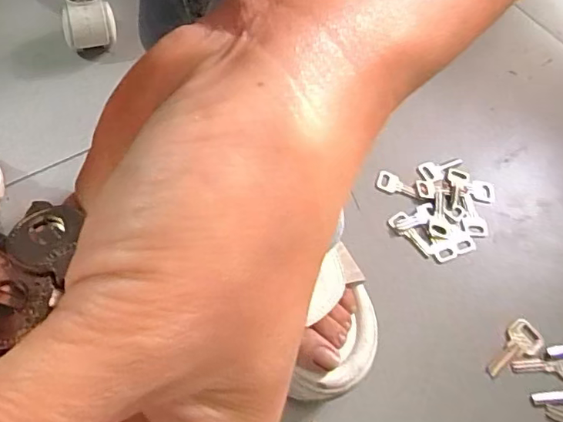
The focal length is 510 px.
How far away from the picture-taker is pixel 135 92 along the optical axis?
0.104m

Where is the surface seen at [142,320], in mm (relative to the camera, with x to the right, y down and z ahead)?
(-21, 16, 76)

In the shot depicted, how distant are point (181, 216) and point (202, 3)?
0.159 meters

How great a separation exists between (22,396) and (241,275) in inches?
1.42

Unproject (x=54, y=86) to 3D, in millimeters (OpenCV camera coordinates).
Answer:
(-219, -119, 451)

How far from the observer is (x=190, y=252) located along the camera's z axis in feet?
0.252

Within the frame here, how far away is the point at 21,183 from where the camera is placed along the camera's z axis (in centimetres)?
40.6

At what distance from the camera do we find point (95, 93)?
45.4 centimetres

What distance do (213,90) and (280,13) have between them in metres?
0.021

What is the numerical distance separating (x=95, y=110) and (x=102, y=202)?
0.400m

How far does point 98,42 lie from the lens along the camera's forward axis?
0.450 meters

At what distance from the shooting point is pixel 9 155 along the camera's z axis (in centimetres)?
41.3

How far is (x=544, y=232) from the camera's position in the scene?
0.487m

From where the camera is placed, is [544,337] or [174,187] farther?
[544,337]

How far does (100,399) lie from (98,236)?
24 millimetres

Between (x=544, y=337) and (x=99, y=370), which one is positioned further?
(x=544, y=337)

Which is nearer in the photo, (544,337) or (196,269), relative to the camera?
(196,269)

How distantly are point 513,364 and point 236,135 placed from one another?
403 millimetres

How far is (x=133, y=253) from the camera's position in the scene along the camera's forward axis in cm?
7.7

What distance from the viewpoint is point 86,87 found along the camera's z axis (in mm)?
456

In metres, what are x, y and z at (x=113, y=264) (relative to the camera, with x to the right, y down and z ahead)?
(-0.026, 0.008, 0.078)
